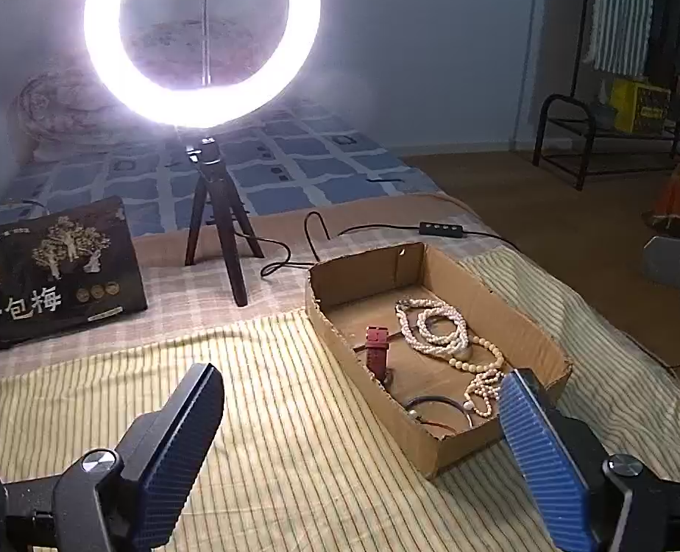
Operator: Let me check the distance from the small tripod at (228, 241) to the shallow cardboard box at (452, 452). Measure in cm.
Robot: ~36 centimeters
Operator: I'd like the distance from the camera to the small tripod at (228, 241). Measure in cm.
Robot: Looks like 55 centimeters.
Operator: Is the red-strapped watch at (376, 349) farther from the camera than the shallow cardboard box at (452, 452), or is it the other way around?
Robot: I'd go with the red-strapped watch.
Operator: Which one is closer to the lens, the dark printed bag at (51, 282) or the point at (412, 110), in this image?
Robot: The dark printed bag at (51, 282) is in front.
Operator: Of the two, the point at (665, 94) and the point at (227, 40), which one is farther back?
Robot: The point at (665, 94) sits farther back.
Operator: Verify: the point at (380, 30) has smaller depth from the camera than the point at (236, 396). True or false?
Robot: false
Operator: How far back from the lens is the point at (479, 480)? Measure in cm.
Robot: That's 35 centimeters.
